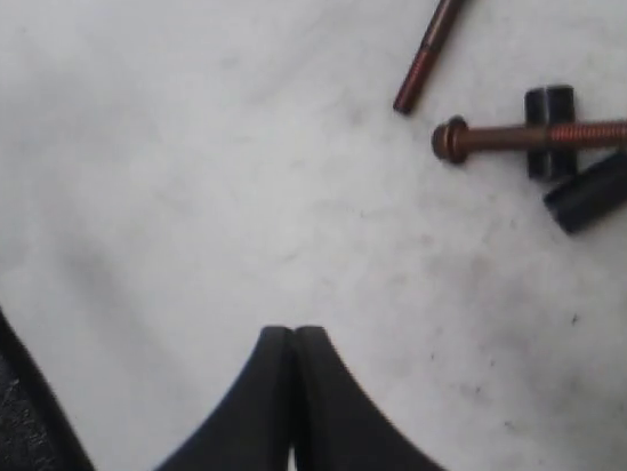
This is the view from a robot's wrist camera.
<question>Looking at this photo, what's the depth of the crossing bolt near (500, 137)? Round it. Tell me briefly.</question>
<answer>Its depth is about 22cm.</answer>
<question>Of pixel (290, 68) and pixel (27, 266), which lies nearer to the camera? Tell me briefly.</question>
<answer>Looks like pixel (290, 68).</answer>
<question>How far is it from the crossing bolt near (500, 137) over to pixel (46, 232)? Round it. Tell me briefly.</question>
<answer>Looks like 26cm.</answer>
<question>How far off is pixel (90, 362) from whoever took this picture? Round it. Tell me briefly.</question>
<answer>It's roughly 32cm from the lens.</answer>
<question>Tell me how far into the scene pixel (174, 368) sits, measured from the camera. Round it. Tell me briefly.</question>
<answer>The camera is 30cm from pixel (174, 368).</answer>
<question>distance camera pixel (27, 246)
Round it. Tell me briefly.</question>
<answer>Its depth is about 33cm.</answer>
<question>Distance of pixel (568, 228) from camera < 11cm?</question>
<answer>No</answer>
